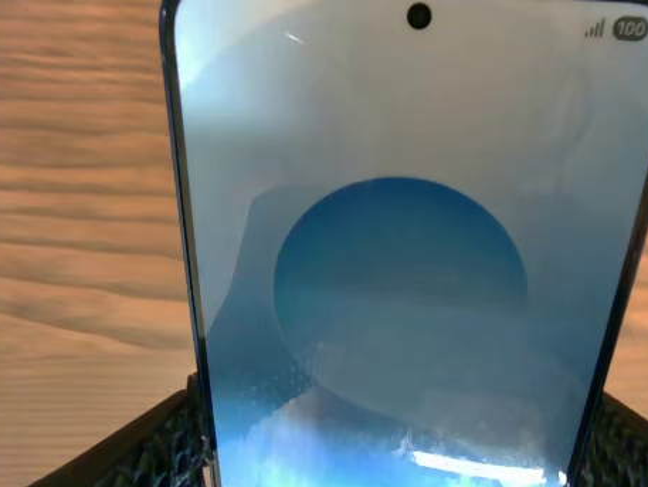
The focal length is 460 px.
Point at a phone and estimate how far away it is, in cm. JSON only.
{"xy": [421, 142], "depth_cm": 7.1}
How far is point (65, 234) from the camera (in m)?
0.17
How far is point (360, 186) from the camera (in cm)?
7.4
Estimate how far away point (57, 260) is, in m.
0.17
